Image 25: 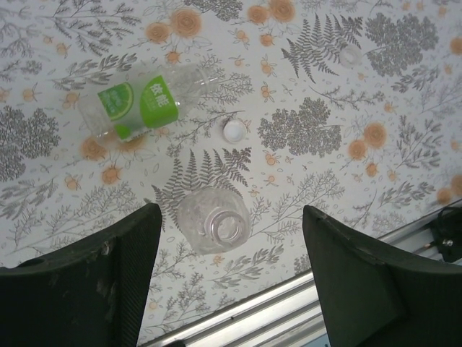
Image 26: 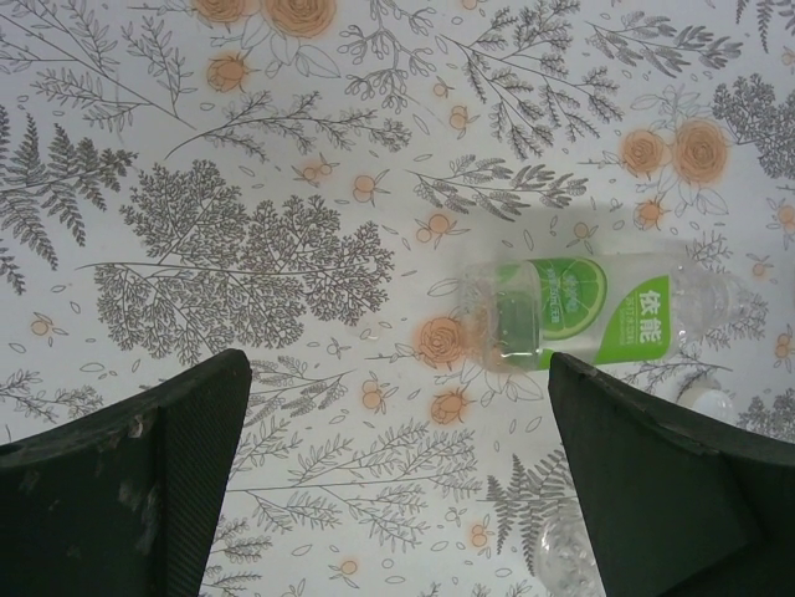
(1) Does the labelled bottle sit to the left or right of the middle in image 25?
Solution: Left.
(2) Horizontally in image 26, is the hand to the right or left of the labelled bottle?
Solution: Left.
